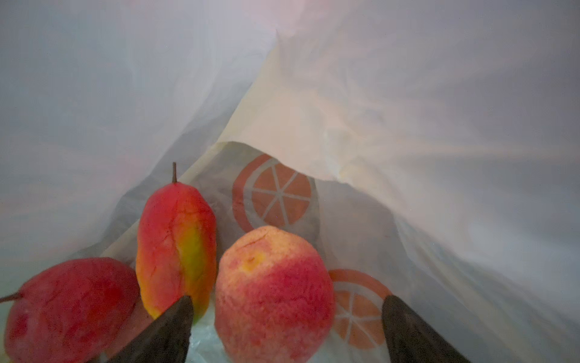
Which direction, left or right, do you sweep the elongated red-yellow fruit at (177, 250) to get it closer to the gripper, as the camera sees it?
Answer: right
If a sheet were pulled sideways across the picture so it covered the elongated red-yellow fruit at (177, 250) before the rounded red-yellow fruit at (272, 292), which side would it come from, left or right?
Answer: left
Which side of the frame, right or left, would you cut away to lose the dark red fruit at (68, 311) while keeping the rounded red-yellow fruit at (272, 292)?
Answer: left
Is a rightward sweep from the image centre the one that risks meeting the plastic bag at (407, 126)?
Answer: yes
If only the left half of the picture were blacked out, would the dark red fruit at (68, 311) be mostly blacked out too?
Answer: yes
